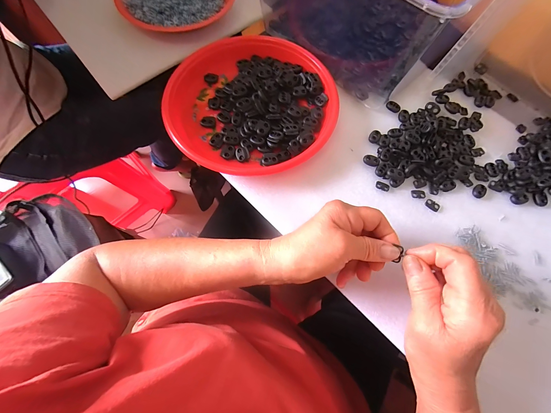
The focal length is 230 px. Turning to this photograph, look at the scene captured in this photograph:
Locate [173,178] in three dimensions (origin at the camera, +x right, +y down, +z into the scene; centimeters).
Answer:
(-49.2, -13.6, 111.3)

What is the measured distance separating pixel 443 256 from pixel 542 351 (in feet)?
0.645

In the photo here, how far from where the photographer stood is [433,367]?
185 mm

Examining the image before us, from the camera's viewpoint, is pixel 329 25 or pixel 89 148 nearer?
pixel 329 25

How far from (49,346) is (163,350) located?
3.05 inches

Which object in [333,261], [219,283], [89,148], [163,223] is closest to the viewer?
[333,261]

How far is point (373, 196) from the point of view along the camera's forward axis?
0.311 meters

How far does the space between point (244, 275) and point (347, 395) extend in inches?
10.53

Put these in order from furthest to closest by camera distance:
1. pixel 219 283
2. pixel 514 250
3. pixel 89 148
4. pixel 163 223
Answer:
pixel 163 223 → pixel 89 148 → pixel 514 250 → pixel 219 283

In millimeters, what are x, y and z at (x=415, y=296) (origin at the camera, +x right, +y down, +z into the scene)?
(126, 81, 208)

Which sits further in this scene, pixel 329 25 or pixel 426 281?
pixel 329 25

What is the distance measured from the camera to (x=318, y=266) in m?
0.210

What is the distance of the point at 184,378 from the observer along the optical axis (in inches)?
6.88

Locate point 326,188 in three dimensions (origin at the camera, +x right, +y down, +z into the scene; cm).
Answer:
(6.9, -2.4, 31.3)

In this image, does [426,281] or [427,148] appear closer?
[426,281]

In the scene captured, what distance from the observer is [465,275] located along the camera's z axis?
185 mm

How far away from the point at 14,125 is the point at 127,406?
631 mm

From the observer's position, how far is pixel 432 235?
11.66 inches

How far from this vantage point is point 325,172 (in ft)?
1.046

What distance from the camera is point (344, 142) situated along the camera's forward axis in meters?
0.335

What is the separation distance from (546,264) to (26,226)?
3.168ft

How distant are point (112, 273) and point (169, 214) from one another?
2.898ft

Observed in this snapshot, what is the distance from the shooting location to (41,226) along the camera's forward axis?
0.546 m
